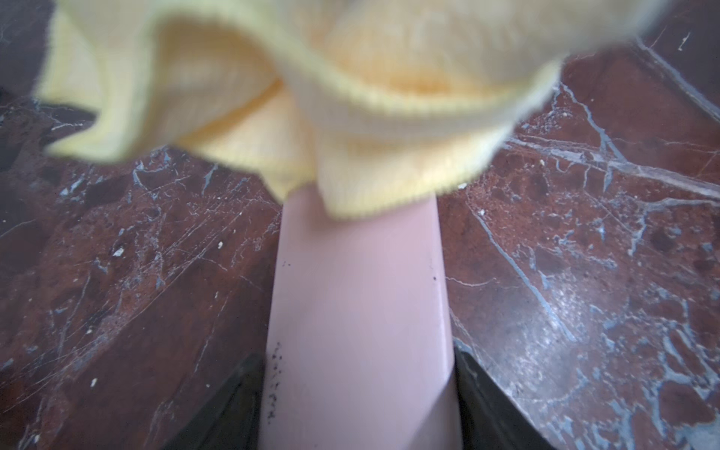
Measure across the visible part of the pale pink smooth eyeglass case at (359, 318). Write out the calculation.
Actual span ~ 6.3 cm
Opposite edges: (269, 318), (449, 318)
Span in pixels = 449 - 269 = 180 px
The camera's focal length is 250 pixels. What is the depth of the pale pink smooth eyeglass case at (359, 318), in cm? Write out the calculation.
Distance from the camera = focal length * actual span / span in pixels = 250 * 6.3 / 180 = 8.8 cm
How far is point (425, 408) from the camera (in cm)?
7.8
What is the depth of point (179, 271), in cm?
14.3
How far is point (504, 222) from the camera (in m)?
0.130
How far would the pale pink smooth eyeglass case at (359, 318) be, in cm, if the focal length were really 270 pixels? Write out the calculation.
Distance from the camera = focal length * actual span / span in pixels = 270 * 6.3 / 180 = 9.4 cm
